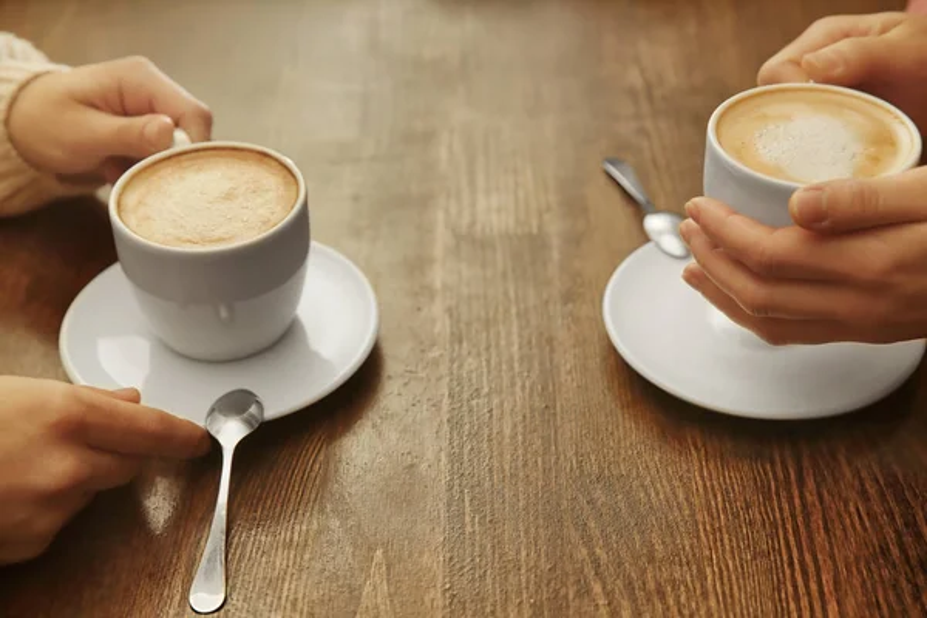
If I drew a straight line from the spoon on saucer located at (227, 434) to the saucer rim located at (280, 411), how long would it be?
2.6 cm
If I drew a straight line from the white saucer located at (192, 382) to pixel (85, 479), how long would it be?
8.6 cm
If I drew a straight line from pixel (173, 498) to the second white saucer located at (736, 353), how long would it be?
26.8 cm
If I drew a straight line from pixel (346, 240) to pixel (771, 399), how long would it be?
24.7 cm
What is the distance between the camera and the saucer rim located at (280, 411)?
67.0 cm
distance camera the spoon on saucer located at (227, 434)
66.0 cm
